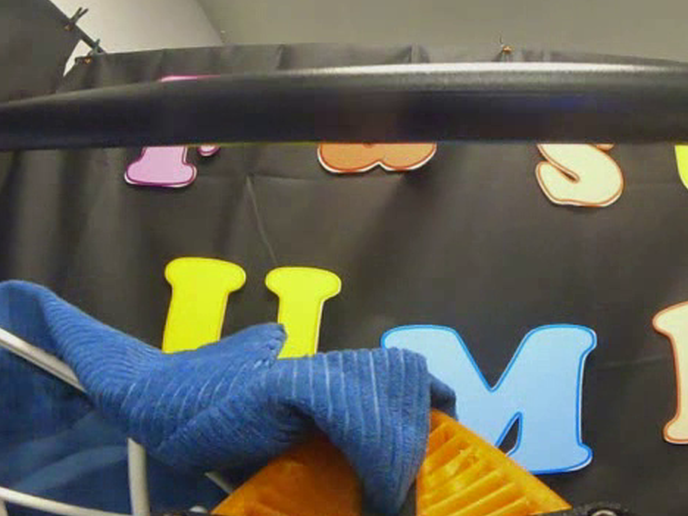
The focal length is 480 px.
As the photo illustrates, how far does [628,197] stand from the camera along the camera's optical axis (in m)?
0.766

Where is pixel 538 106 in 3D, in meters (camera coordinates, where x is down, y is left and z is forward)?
(-0.034, -0.039, 0.084)

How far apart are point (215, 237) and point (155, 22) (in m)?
2.319

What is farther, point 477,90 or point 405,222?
point 405,222

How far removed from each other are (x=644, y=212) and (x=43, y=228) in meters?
1.250

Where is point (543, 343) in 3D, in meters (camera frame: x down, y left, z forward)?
(0.167, -0.316, 0.706)

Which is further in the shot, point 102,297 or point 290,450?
point 102,297

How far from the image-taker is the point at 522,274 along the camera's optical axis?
2.485ft

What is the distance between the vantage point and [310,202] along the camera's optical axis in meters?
0.877

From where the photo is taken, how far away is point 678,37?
1950 millimetres

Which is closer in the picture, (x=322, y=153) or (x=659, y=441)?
(x=659, y=441)

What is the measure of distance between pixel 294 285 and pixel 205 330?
0.589 feet

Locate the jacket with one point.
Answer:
(246, 402)

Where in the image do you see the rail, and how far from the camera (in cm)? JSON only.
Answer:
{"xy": [474, 110], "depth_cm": 8.8}

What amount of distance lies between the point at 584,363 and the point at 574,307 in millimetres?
109

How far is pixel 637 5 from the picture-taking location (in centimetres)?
184.8

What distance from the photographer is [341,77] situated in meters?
0.096

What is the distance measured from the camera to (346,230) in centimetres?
84.4

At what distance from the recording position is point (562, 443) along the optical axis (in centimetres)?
64.0
